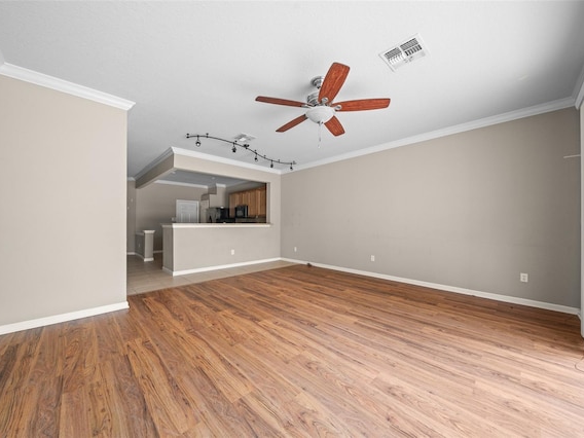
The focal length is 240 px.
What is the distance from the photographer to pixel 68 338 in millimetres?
2272

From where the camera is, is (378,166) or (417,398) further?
(378,166)

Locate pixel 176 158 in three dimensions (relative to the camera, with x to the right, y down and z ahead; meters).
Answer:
(-2.22, -1.17, 4.69)

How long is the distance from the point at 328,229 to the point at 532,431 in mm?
4338

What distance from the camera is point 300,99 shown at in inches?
110

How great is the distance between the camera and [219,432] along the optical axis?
1.23 meters

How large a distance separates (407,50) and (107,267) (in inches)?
153

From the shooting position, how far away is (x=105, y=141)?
291 cm

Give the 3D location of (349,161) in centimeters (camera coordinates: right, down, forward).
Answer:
(124, -122, 501)

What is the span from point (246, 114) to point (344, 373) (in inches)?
124

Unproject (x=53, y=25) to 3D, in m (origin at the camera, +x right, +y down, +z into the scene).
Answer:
(-1.77, -1.45, 1.84)

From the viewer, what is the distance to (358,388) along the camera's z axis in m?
1.55

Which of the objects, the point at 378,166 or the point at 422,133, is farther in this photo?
the point at 378,166

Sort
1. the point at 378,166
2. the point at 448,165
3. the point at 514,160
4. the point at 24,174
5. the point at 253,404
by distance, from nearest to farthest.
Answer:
the point at 253,404 → the point at 24,174 → the point at 514,160 → the point at 448,165 → the point at 378,166

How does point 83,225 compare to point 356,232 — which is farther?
point 356,232

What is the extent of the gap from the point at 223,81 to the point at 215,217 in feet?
18.7

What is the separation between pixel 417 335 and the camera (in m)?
2.25

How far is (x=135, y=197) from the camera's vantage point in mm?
7737

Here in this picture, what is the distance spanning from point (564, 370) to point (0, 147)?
5124 mm

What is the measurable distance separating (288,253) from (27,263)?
479 centimetres

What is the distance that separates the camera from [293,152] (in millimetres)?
4990

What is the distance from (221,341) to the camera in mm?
2180

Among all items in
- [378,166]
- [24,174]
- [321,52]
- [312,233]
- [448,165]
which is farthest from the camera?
[312,233]
